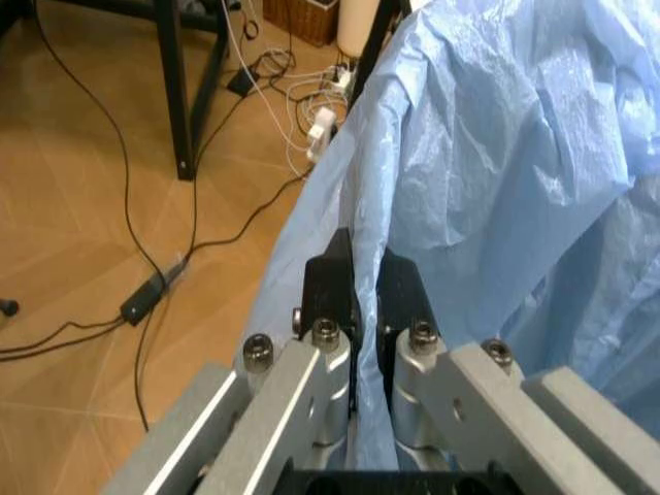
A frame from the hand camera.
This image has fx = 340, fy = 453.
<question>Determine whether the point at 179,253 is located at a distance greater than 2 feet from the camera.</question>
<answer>yes</answer>
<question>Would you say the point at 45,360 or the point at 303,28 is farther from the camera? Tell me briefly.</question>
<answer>The point at 303,28.</answer>
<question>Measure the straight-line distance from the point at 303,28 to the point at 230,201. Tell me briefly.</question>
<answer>Close to 3.6 feet.</answer>
